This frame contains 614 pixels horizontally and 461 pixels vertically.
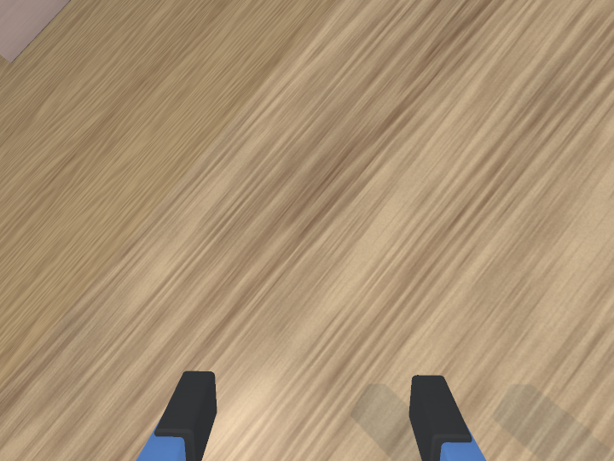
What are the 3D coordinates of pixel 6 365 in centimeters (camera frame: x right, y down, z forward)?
(-72.3, 32.5, 109.2)

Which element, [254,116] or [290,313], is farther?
[254,116]

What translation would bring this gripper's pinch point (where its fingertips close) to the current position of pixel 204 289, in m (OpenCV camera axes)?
(-0.044, -0.015, 0.076)

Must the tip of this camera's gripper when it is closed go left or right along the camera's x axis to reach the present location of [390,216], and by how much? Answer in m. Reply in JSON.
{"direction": "right", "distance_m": 0.030}

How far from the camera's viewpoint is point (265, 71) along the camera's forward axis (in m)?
1.177

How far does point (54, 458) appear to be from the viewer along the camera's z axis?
0.180 m

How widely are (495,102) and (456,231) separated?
0.055m

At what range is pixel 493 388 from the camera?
138 mm

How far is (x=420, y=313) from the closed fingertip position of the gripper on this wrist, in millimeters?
59

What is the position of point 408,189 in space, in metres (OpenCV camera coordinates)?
(0.038, -0.016, 0.173)

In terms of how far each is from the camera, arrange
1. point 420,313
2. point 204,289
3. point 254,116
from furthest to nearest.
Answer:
point 254,116 > point 204,289 > point 420,313

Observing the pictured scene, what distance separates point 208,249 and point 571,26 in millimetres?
170

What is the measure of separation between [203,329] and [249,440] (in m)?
0.045

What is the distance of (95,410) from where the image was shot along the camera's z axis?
0.182 metres

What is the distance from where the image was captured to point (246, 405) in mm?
162

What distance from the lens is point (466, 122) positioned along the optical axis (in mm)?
175

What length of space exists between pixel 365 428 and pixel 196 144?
1094 mm

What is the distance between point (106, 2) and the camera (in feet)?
5.112

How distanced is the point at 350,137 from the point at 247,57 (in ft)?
3.695

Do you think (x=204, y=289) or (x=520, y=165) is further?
(x=204, y=289)

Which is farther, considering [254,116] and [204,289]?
[254,116]

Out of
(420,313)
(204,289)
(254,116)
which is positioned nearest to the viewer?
(420,313)

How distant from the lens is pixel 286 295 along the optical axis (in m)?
0.173

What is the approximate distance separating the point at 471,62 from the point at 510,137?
0.039 metres

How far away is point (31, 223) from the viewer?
125.5 cm

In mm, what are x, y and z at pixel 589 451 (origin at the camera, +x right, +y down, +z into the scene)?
(78, 61, 125)
